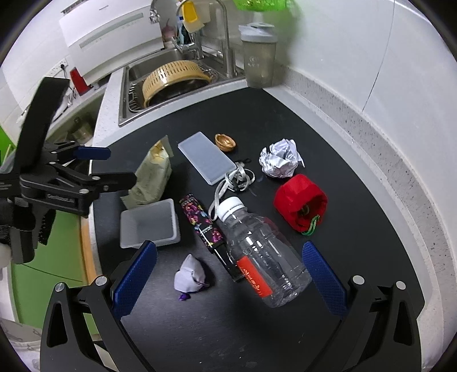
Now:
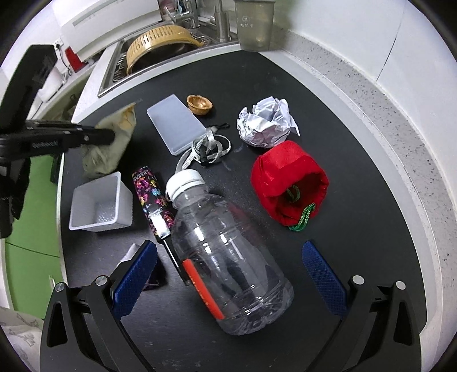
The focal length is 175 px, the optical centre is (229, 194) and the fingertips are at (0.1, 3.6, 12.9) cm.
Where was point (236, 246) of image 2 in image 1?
[274, 247]
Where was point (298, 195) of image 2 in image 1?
[308, 210]
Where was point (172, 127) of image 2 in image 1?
[205, 161]
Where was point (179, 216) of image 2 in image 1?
[231, 230]
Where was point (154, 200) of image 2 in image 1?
[204, 220]
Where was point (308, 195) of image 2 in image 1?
[314, 210]
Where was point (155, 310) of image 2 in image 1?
[205, 307]
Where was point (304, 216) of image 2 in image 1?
[312, 224]
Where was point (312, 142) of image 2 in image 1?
[313, 170]
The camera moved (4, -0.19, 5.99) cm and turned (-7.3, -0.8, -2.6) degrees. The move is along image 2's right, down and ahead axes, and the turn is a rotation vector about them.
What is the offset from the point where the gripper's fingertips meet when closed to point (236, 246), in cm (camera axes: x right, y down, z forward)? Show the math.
Match in image 1: (274, 247)
Lens distortion: too large to triangulate
Depth ≈ 10.0 cm
Right of the camera = (x - centre x) * depth / focal length = (236 - 229) * 10.0 / 175 = 0.4 cm
Down from the camera = (y - centre y) * depth / focal length = (246 - 194) * 10.0 / 175 = 3.0 cm
Offset = (right, down, depth) - fingertips = (0.4, 3.0, 10.0) - (0.1, 3.6, 12.9) = (0.3, -0.6, -2.9) cm
Would the fingertips close on that exact spot? maybe
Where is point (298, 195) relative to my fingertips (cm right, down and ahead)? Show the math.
Match in image 1: (308, 210)
Lens distortion: too large to triangulate
Depth ≈ 12.7 cm
Right of the camera ≈ 5.3 cm
Down from the camera ≈ 0.1 cm
Offset = (right, down, depth) - fingertips = (5.3, 0.1, 12.7) - (0.1, 3.6, 12.9) = (5.2, -3.5, -0.2) cm
Would the fingertips close on that exact spot? no
